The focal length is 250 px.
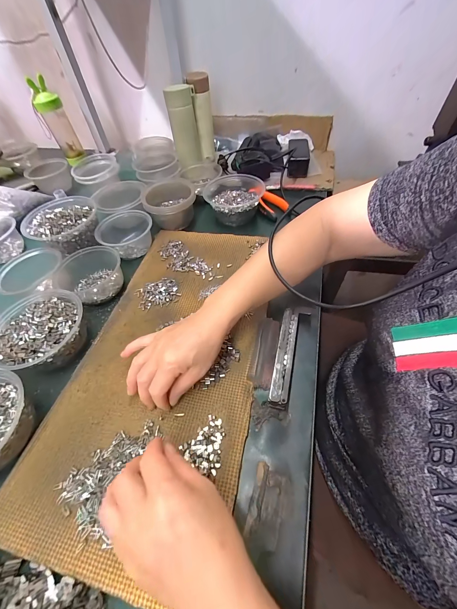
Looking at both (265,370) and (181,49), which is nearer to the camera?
(265,370)

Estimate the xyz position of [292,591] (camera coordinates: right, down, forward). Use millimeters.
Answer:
(57, 256, 220)

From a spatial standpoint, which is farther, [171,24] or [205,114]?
[205,114]

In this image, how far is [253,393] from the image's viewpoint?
1.085ft

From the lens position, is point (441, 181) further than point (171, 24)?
No

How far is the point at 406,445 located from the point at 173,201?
0.575 metres

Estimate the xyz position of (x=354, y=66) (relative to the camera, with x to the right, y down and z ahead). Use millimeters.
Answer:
(289, -549, 567)

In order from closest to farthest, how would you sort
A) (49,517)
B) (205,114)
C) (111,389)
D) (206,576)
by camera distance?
(206,576)
(49,517)
(111,389)
(205,114)

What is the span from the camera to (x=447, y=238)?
0.227 metres

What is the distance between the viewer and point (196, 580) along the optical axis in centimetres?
16.5

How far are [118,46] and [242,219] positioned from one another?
0.657 metres

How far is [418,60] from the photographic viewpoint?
1.775 ft

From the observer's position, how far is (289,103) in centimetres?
69.5

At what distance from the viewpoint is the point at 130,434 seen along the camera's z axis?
1.006 ft

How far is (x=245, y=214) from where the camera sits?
538 mm

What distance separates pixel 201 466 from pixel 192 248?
38.5 cm

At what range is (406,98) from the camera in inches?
23.19

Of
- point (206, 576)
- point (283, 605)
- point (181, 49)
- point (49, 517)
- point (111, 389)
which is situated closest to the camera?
point (206, 576)

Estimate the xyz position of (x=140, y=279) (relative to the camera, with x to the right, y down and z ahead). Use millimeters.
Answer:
(-168, -47, 468)

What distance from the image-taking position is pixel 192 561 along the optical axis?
0.549ft

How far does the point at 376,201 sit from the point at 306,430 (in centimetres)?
27.6

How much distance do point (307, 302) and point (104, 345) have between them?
335mm

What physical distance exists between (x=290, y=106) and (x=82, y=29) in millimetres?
582
